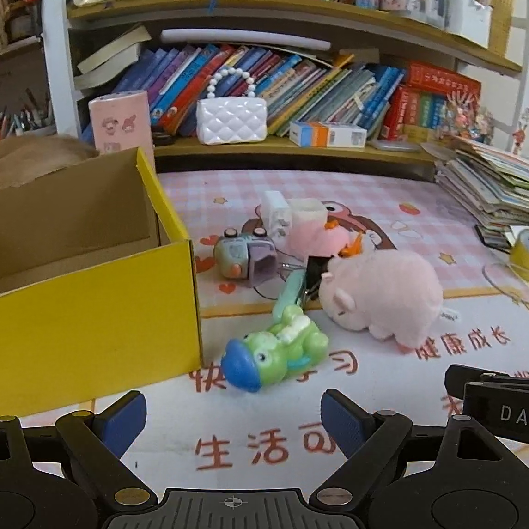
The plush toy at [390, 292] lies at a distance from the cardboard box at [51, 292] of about 23.6 cm.
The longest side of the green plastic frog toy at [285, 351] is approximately 7.7 cm.
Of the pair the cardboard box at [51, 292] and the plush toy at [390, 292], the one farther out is the plush toy.
